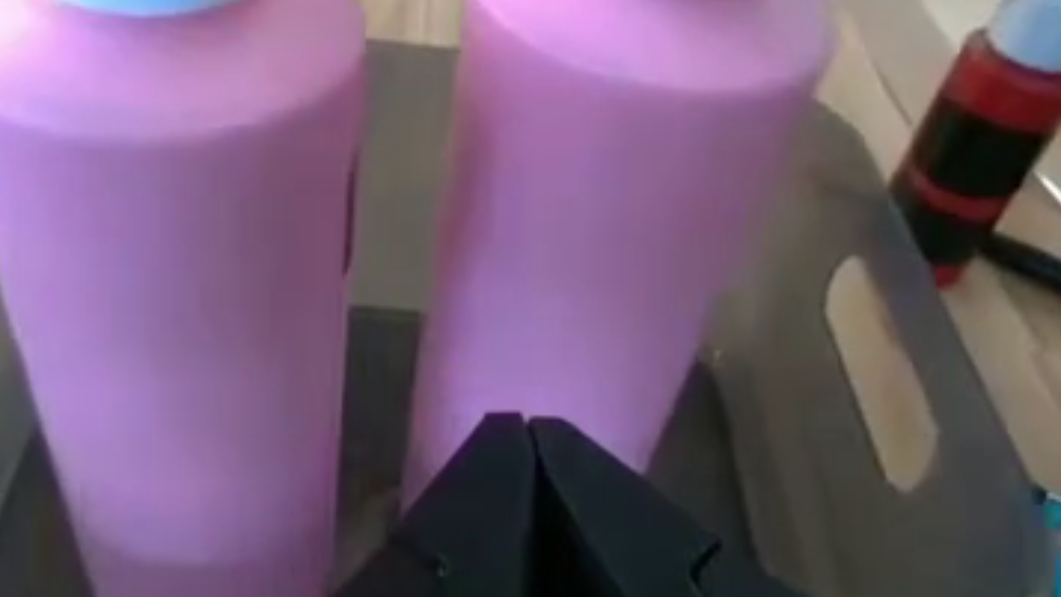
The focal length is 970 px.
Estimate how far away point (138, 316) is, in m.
0.118
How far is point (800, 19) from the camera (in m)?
0.122
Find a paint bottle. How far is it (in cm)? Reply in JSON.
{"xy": [1014, 84], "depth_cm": 25.7}
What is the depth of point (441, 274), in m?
0.157
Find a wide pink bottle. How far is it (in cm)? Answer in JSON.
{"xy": [150, 46], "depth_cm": 10.3}
